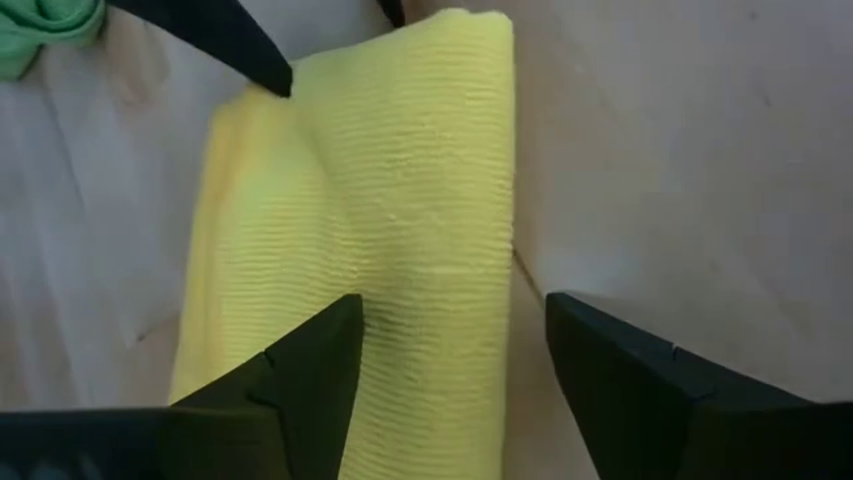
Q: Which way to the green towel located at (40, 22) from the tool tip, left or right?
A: Left, no doubt.
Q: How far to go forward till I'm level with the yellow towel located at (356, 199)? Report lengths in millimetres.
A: Roughly 19 mm ahead of the tips.
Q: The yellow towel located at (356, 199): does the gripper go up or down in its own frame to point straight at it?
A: Move the gripper up.
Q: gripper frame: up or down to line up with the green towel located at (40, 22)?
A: Shift up.
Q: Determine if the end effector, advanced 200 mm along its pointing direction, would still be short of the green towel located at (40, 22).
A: No.
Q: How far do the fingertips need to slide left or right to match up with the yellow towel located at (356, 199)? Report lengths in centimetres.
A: Roughly 2.9 cm left.
